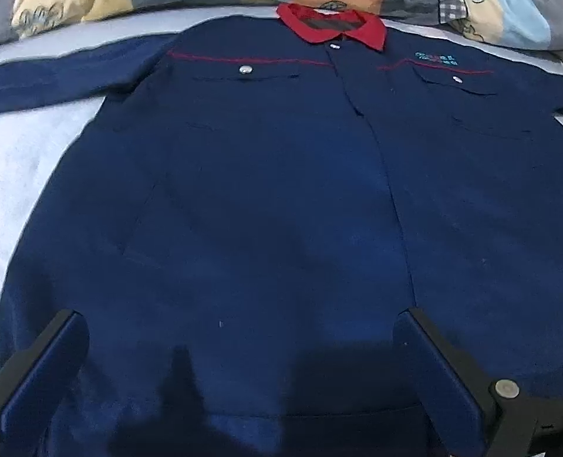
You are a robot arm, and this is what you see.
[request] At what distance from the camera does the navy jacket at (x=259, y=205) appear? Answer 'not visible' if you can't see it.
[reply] Looks like 20.8 centimetres.
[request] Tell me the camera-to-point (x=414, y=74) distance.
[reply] Its depth is about 35.2 centimetres.
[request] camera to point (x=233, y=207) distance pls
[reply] Its depth is about 20.7 centimetres.
